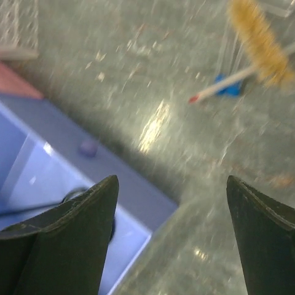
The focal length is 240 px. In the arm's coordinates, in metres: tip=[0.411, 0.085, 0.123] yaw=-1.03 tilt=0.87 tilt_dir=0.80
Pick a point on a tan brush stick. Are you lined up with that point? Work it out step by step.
Tan brush stick: at (259, 40)
Where the gripper would land if lowered straight down: (202, 164)
Gap right in the picture ≈ 0.055 m
Gap up in the picture ≈ 0.108 m
Picture right, in the arm's axes = (cos(yaw), sin(yaw)) = (cos(-1.03), sin(-1.03)) = (0.515, -0.857)
Picture up, in the arm's axes = (-sin(yaw), cos(yaw)) = (0.857, 0.515)
Move = gap right · picture right + gap up · picture up = 0.055 · (0.515, -0.857) + 0.108 · (0.857, 0.515) = (0.121, 0.008) m
Goal = tip + move = (0.411, 0.085) + (0.121, 0.008) = (0.532, 0.093) m
Length of the move = √(0.121² + 0.008²) = 0.121 m
Lined up (within 0.02 m)? 0.121 ≥ 0.02, so no
